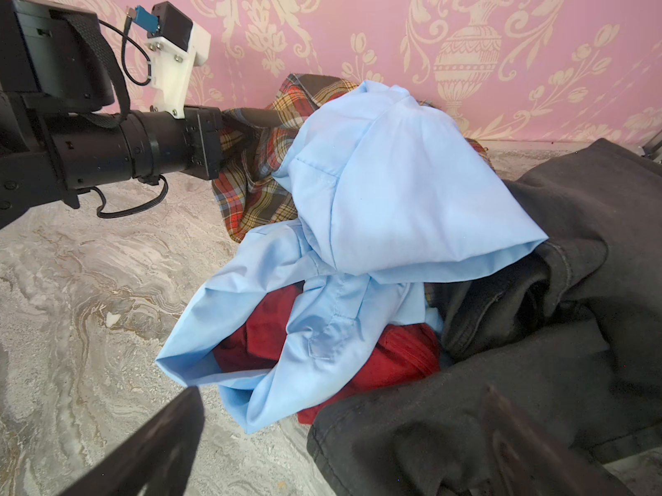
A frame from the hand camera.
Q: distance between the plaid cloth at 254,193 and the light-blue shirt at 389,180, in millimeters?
229 mm
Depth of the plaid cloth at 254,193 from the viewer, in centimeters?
38.7 cm
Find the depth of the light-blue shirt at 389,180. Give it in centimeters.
21.8 cm
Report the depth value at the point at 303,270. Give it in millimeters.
229 mm
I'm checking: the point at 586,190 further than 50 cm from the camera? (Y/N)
N
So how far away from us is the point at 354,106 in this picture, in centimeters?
23.6 cm
